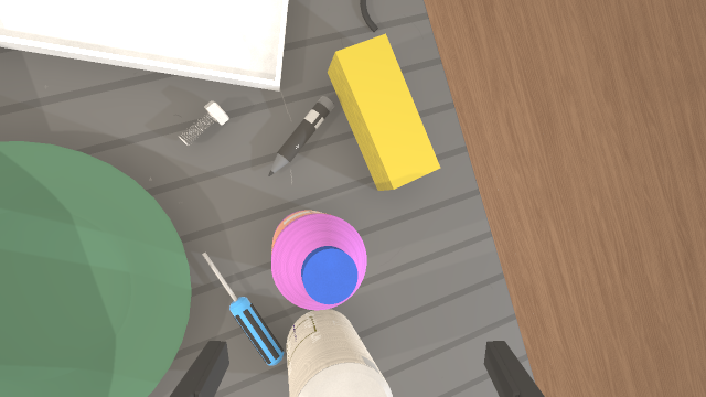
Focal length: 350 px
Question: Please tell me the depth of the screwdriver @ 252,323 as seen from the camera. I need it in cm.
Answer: 30.5 cm

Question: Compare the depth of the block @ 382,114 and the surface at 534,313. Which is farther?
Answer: The surface at 534,313

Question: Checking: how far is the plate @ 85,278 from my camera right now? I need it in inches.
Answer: 11.4 in

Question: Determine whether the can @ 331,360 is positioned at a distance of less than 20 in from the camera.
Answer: Yes

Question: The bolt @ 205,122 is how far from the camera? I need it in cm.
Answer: 30.2 cm

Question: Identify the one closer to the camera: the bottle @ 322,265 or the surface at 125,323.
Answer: The bottle @ 322,265

